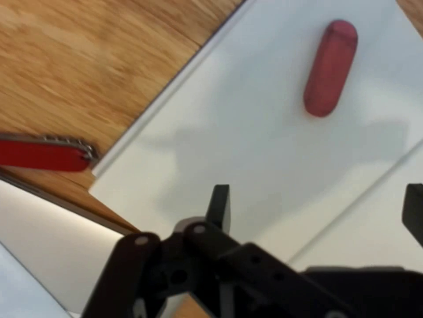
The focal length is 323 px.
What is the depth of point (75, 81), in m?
0.226
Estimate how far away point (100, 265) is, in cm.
26.8
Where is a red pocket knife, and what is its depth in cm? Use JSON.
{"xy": [28, 153], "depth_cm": 22.5}
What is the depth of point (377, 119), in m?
0.235
